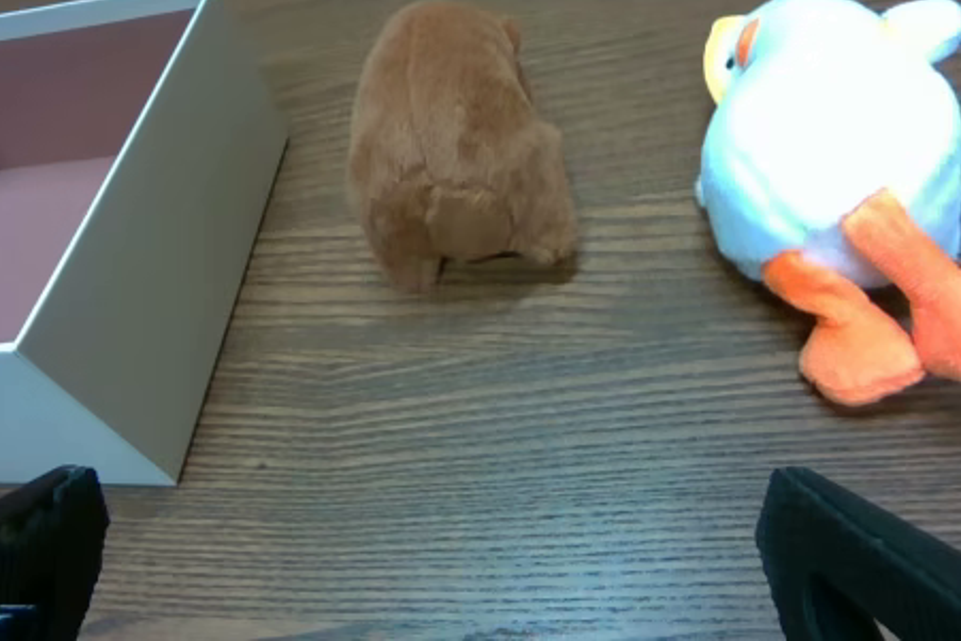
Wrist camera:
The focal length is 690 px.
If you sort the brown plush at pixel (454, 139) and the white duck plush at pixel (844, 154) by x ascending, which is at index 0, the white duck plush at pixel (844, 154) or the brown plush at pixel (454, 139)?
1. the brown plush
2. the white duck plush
1. the brown plush
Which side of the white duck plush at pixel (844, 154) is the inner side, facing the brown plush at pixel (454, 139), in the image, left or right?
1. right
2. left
2. left
